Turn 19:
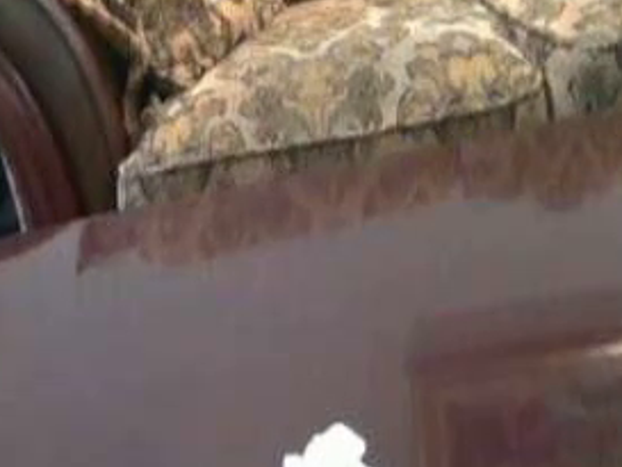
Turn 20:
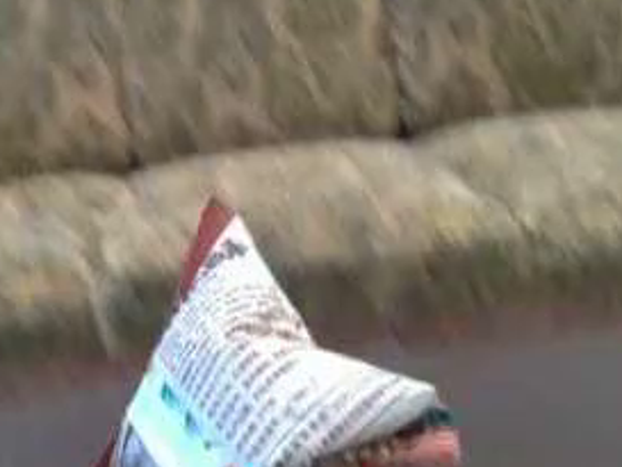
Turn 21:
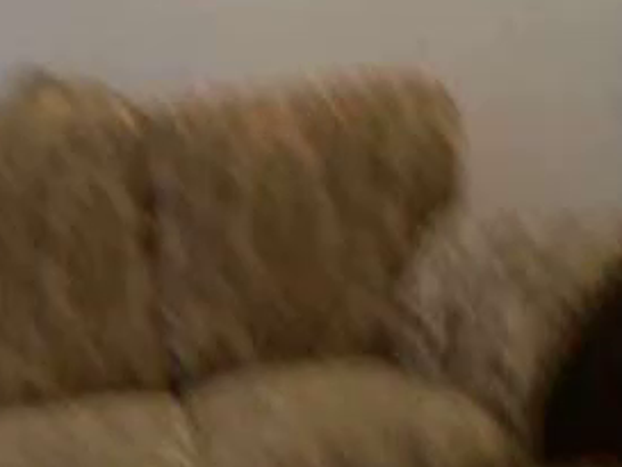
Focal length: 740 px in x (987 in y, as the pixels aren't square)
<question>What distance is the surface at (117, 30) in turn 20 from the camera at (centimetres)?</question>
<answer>Close to 144.7 cm.</answer>
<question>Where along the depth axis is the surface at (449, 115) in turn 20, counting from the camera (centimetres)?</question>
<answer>151.7 cm.</answer>
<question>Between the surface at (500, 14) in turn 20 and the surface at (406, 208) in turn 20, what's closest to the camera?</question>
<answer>I'd say the surface at (406, 208) in turn 20.</answer>
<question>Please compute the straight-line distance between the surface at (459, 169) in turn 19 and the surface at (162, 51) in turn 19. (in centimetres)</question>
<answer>Just about 60.7 cm.</answer>
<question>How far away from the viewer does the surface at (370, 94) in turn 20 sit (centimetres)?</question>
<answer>I'd say 150.8 cm.</answer>
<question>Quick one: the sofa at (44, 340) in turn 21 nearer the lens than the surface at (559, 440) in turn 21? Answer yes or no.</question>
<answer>no</answer>
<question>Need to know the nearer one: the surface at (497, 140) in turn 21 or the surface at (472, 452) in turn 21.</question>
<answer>Going with the surface at (472, 452) in turn 21.</answer>
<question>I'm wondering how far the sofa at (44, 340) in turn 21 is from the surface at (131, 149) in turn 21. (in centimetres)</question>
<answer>About 39.1 cm, straight-line.</answer>
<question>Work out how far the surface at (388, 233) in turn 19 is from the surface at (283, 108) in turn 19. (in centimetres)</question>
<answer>They're about 48.7 cm apart.</answer>
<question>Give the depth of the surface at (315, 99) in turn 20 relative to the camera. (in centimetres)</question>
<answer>I'd say 148.8 cm.</answer>
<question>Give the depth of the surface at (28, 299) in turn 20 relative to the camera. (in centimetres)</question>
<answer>It's 90.7 cm away.</answer>
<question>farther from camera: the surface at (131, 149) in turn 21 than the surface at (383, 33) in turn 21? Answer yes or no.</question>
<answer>no</answer>
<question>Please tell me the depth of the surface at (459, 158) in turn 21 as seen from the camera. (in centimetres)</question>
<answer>187.0 cm from the camera.</answer>
